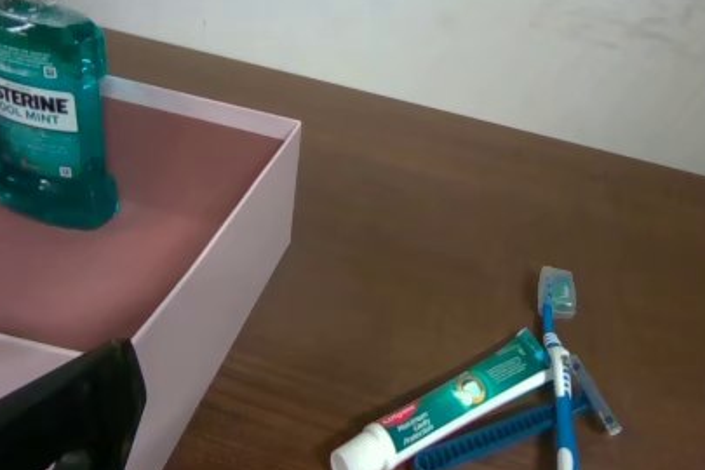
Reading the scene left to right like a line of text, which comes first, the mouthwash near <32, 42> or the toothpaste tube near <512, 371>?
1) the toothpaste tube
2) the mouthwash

2

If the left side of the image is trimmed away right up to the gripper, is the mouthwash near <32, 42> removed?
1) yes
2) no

1

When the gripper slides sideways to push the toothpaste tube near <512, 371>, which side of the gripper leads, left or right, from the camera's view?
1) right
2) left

1

